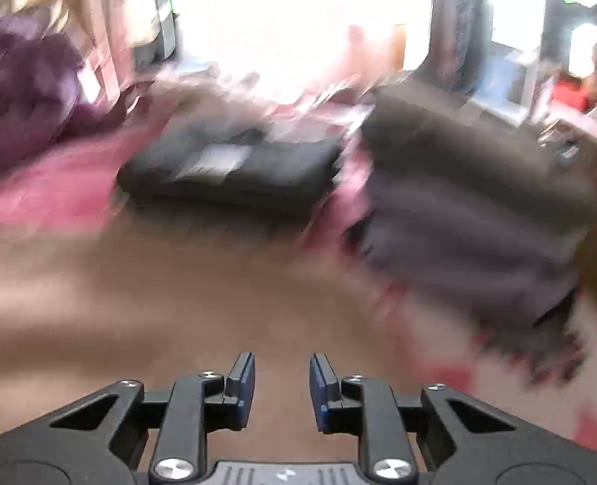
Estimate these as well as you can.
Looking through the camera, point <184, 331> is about 23.9 centimetres away.
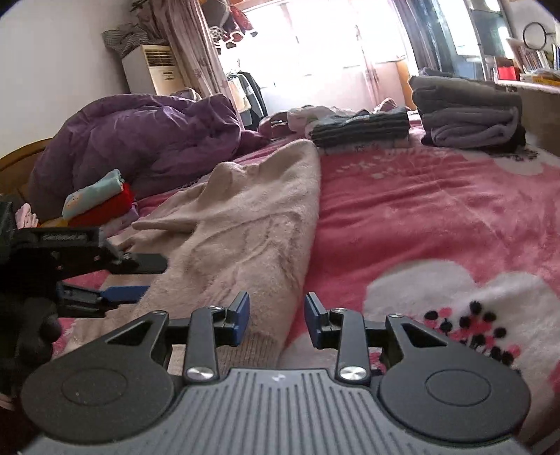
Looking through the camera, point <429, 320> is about 14.9 centimetres away.
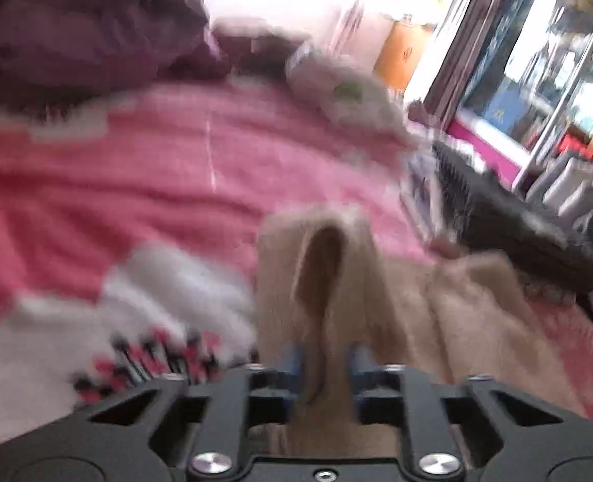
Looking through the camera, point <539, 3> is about 145.6 centimetres away.
